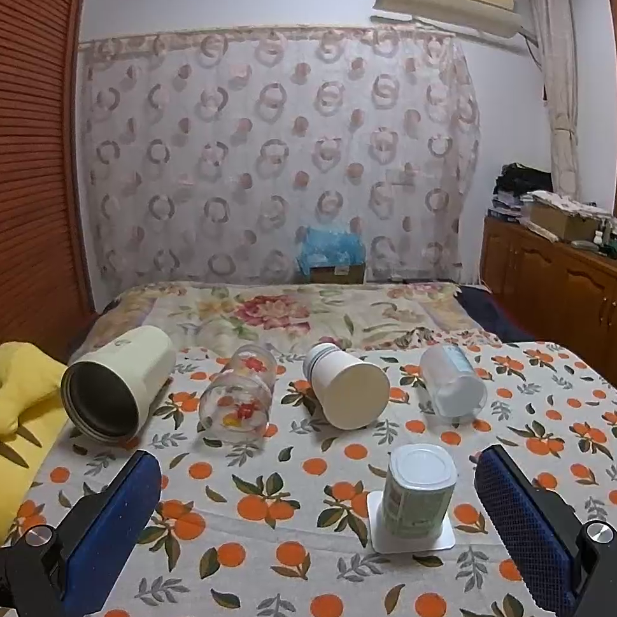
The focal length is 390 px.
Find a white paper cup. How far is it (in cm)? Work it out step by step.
Location: (349, 393)
Endpoints: (326, 420), (358, 358)
Size in pixels = √((358 − 326)² + (420 − 358)²) = 70 px
Physical size ≈ 6.5 cm
Depth = focal length × physical size / size in pixels = 390 × 6.5 / 70 = 36.2 cm
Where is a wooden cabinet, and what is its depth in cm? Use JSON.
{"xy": [601, 313], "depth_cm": 133.6}
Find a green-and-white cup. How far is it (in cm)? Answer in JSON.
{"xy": [419, 497], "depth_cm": 23.1}
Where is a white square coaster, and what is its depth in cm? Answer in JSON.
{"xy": [409, 538], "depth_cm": 25.3}
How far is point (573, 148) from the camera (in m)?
1.71
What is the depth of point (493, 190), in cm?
218.3
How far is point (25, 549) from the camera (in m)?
0.06
